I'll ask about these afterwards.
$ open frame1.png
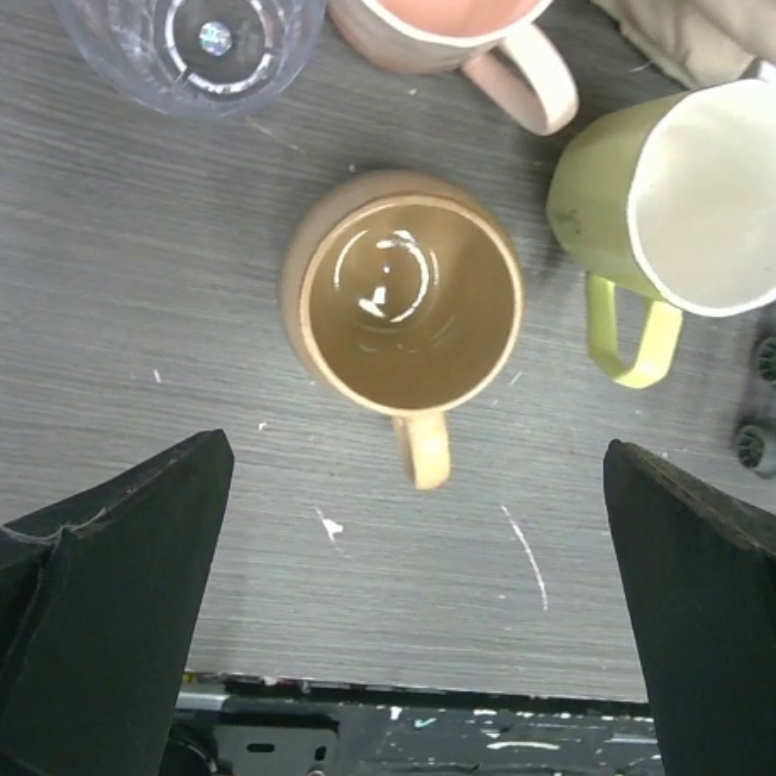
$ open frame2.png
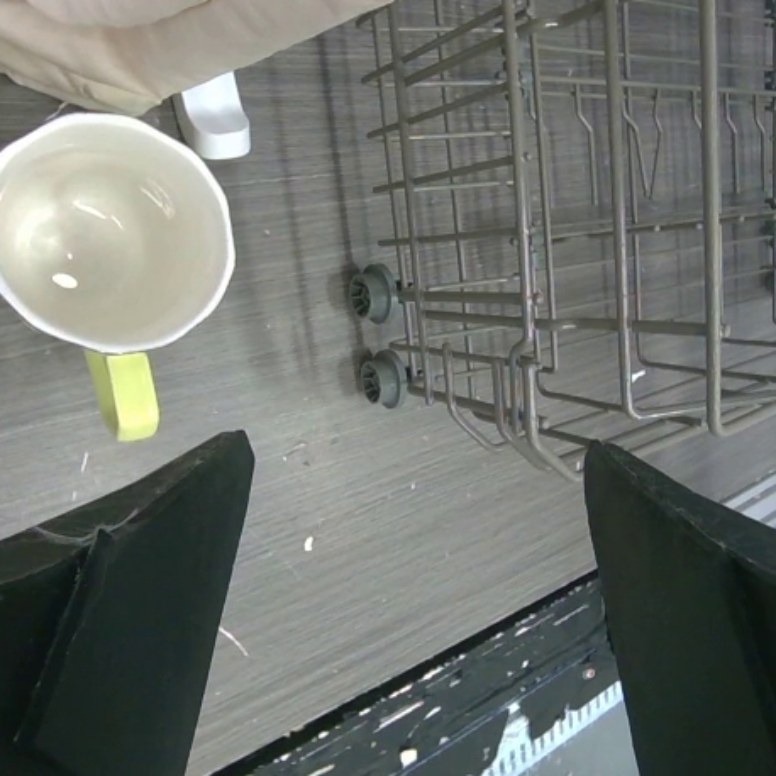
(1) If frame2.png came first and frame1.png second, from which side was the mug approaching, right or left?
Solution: Left
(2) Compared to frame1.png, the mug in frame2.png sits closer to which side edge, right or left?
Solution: Left
